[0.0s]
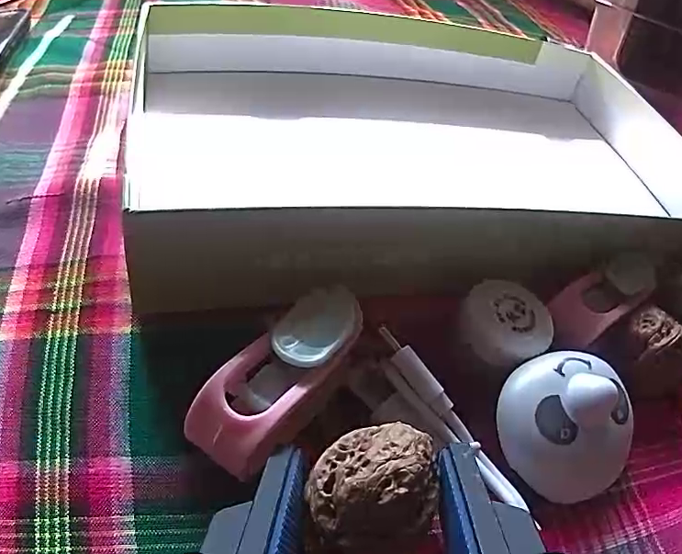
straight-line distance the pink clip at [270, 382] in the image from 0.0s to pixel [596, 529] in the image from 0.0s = 0.093 metres
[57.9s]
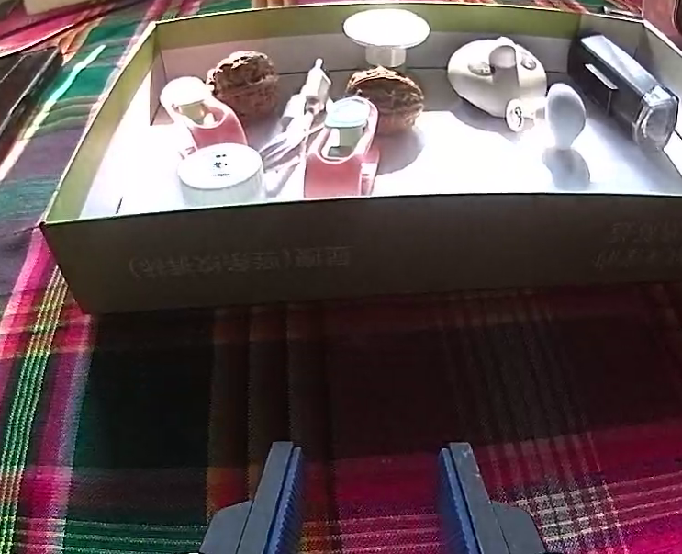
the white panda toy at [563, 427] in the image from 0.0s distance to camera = 0.127 metres
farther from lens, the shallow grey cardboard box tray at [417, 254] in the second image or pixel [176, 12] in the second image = pixel [176, 12] in the second image
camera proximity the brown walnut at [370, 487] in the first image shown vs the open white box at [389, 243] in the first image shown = the brown walnut
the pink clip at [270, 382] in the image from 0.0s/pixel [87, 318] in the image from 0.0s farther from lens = pixel [87, 318] in the image from 0.0s
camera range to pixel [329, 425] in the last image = 0.135 metres
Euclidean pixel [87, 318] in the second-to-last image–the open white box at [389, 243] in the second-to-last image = 0.085 metres
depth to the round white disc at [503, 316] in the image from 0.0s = 0.149 metres
